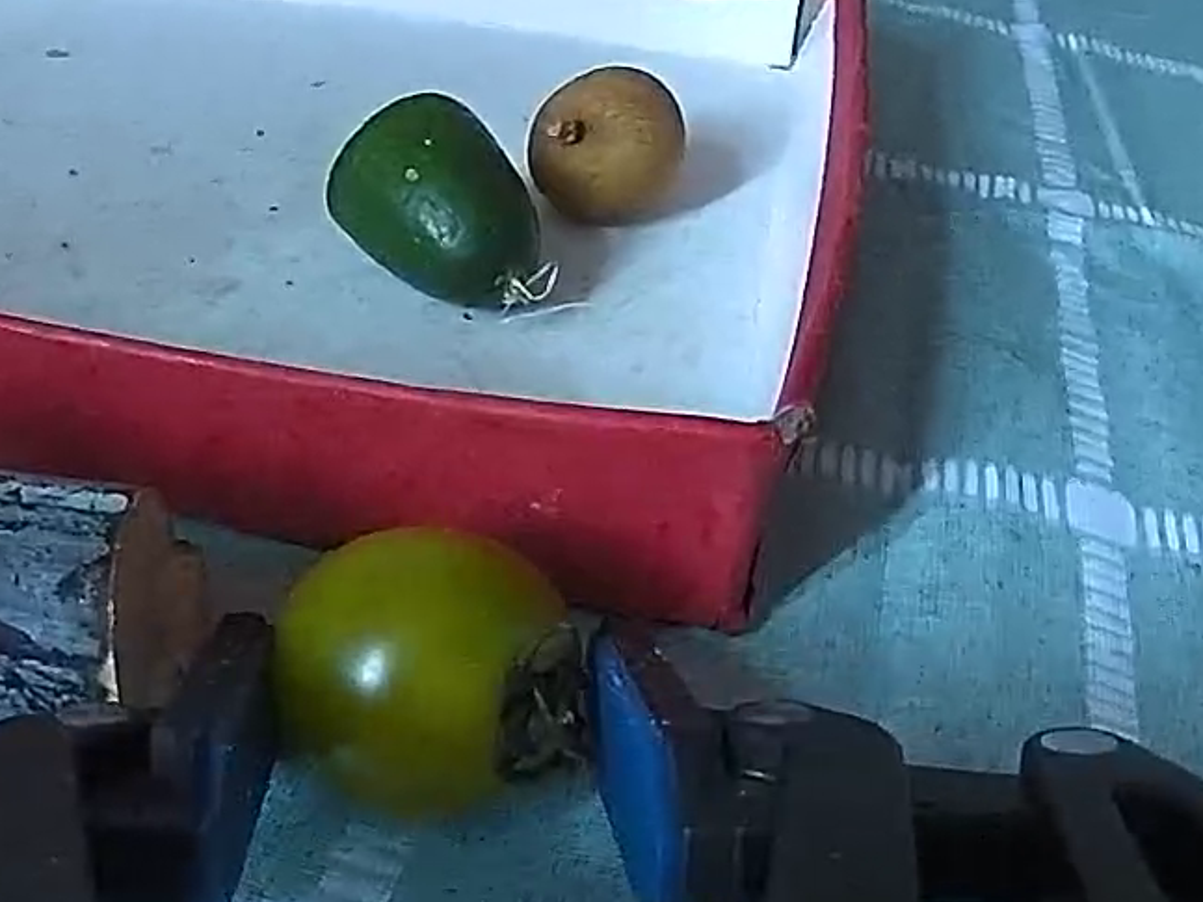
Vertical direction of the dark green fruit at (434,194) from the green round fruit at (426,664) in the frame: up
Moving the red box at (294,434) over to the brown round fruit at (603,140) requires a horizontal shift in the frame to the right.
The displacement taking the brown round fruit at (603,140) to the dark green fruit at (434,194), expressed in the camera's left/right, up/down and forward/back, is 0.03 m to the left, 0.01 m down and 0.02 m back.
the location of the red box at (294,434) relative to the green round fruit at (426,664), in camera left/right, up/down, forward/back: 0.02 m to the left, 0.02 m up and 0.04 m forward
